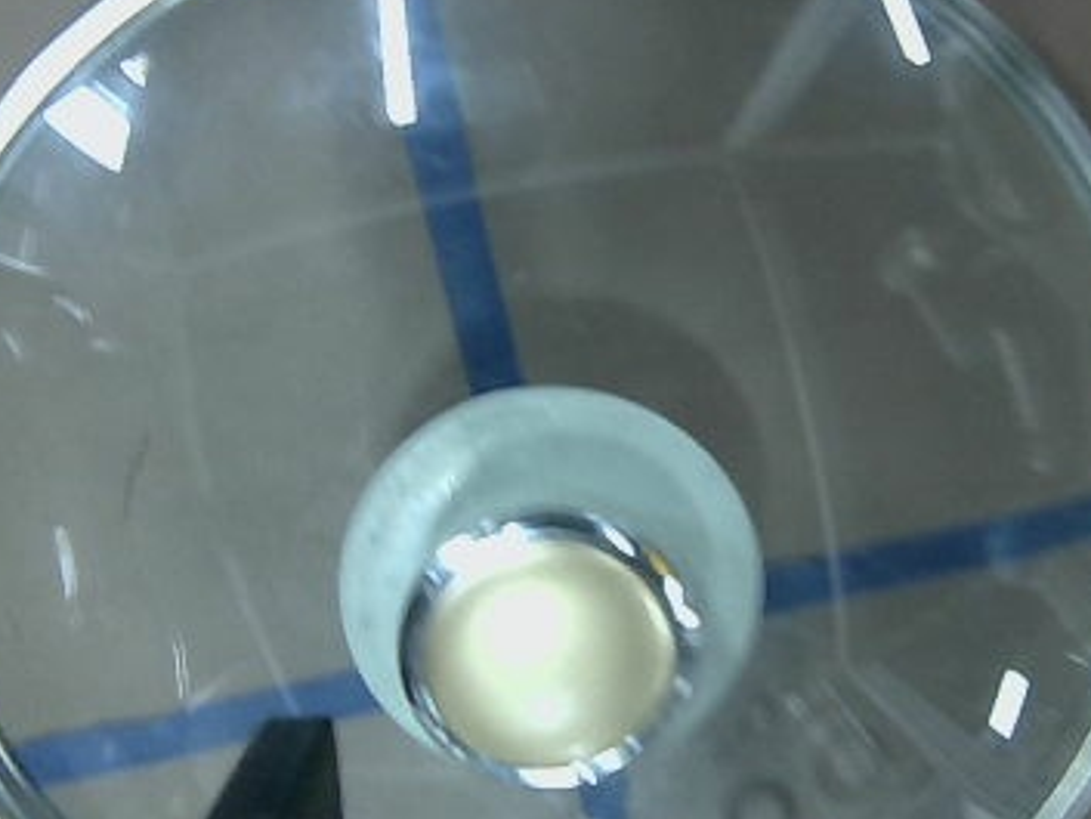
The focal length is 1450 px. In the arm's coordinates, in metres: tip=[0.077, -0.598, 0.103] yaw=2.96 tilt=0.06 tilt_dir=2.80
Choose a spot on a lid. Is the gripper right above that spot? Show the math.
Lid: at (619, 152)
Going straight down, the gripper lands at: (720, 532)
Offset right in the image ~ -0.015 m
Offset up in the image ~ 0.059 m
Image right, in the arm's axes = (cos(yaw), sin(yaw)) = (cos(2.96), sin(2.96)) = (-0.984, 0.181)
Image up, in the arm's axes = (-sin(yaw), cos(yaw)) = (-0.181, -0.984)
Move = offset right * image right + offset up * image up = -0.015 * (-0.984, 0.181) + 0.059 * (-0.181, -0.984) = (0.004, -0.061) m
Target = tip + move = (0.077, -0.598) + (0.004, -0.061) = (0.081, -0.659) m
Distance to move = sqrt(0.004**2 + (-0.061)**2) = 0.061 m
Lined up (within 0.02 m)? 0.061 >= 0.02, so no
